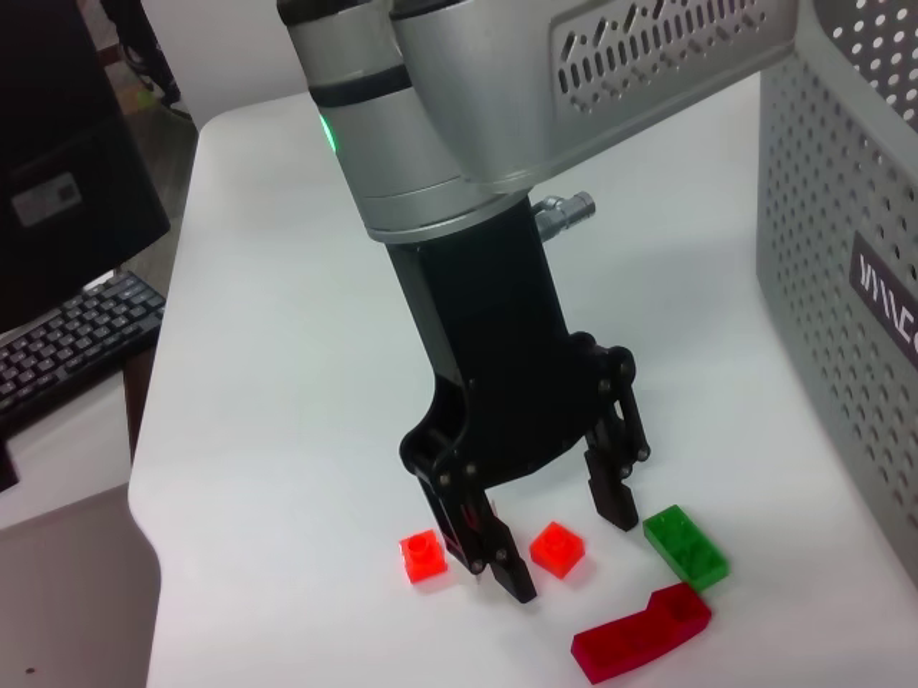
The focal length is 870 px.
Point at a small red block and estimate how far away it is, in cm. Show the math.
Pixel: (558, 548)
Endpoints: (539, 533), (575, 565)
Size in the image = sqrt((575 - 539)^2 + (565 - 533)^2) = 48 px
True size: about 1.9 cm
Distance = focal length * true size / size in the image = 870 * 1.9 / 48 = 34.4 cm
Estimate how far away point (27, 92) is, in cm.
63.1
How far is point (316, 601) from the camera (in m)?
0.348
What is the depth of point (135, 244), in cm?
76.7
